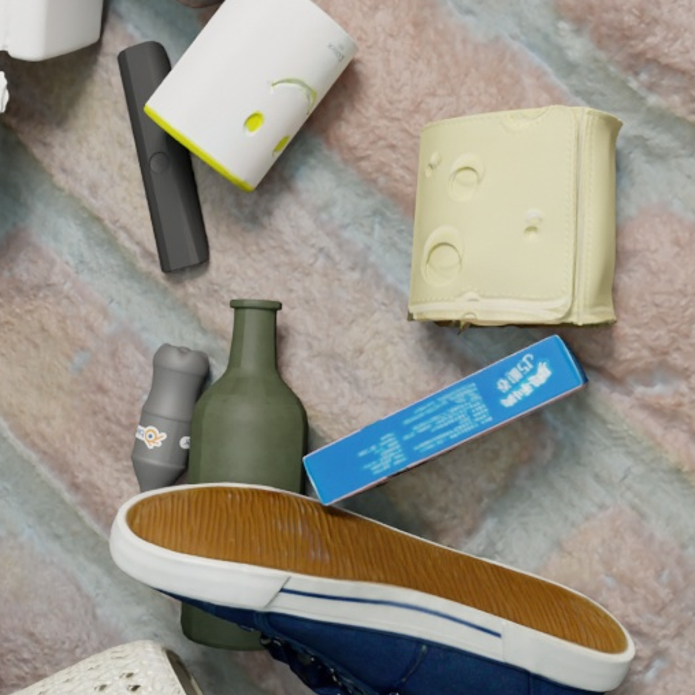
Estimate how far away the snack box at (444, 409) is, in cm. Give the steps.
Opposite edges: (310, 486), (575, 357)
Real size ≈ 16.6 cm
Apparent size = √((575 − 310)² + (486 − 357)²) = 295 px
Focal length ≈ 1260 px
Distance = focal length × real size ÷ apparent size = 1260 × 16.6 ÷ 295 = 70.9 cm
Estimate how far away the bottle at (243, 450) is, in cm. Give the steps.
Opposite edges: (265, 300), (223, 649)
Real size ≈ 21.3 cm
Apparent size = √((265 − 223)² + (649 − 300)²) = 352 px
Distance = focal length × real size ÷ apparent size = 1260 × 21.3 ÷ 352 = 76.2 cm
